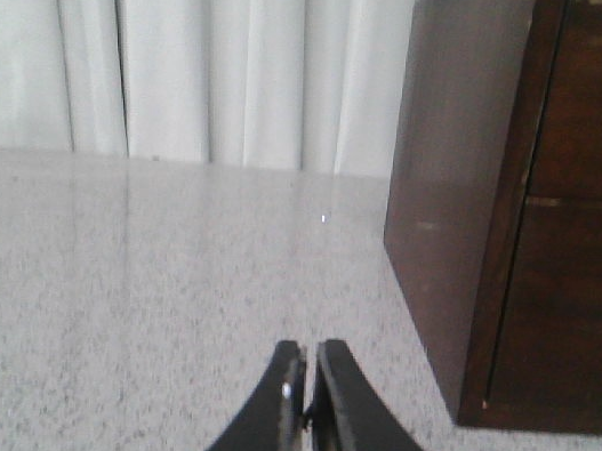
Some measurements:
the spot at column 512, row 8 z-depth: 9.2 inches
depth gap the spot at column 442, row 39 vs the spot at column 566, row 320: 3.6 inches
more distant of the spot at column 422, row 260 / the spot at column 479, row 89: The spot at column 422, row 260
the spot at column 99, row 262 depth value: 16.8 inches
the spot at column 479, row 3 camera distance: 10.9 inches
